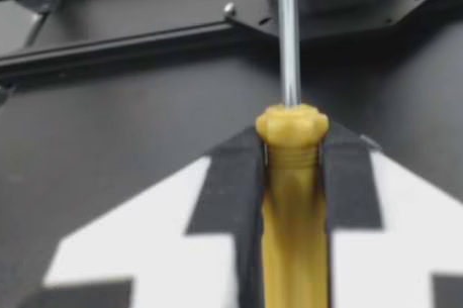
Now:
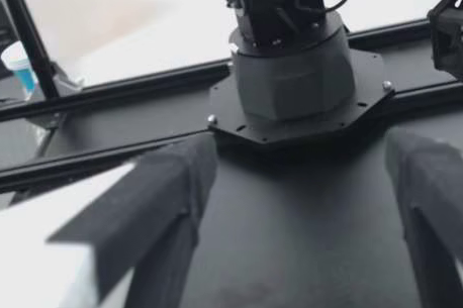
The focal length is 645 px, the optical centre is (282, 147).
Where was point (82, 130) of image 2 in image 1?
[78, 16]
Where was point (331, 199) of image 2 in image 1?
[373, 113]
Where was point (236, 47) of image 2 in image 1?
out of view
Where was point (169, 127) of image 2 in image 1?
[179, 16]
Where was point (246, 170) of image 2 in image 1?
[269, 72]
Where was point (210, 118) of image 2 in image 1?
[228, 8]
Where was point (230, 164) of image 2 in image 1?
[251, 64]
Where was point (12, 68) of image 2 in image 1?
out of view
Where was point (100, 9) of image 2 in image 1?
out of view
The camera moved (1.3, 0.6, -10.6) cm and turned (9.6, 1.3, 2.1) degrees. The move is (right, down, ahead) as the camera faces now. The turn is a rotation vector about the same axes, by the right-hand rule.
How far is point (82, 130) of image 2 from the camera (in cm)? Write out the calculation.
Same point in image 1: (78, 16)
Lens distortion: small
Corrected for the turn = (78, 16) rotated by (-9.6, -1.3, -2.1) degrees = (63, 133)
Parallax in x = 63 - 82 = -19 px
Pixels from centre = 63 - 282 = -219 px
Depth = (focal length × move right - pixels from centre × move ahead) / parallax = (645 × 1.3 - (-219) × (-10.6)) / (-19) = (838.5 - 2321.4) / (-19) = -1482.9 / (-19) = 78.0 cm
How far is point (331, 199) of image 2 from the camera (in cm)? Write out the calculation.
Same point in image 1: (373, 113)
Lens distortion: small
Corrected for the turn = (373, 113) rotated by (-9.6, -1.3, -2.1) degrees = (359, 218)
Parallax in x = 359 - 331 = 28 px
Pixels from centre = 359 - 282 = 77 px
Depth = (focal length × move right - pixels from centre × move ahead) / parallax = (645 × 1.3 - 77 × (-10.6)) / 28 = (838.5 - (-816.2)) / 28 = 1654.7 / 28 = 59.1 cm
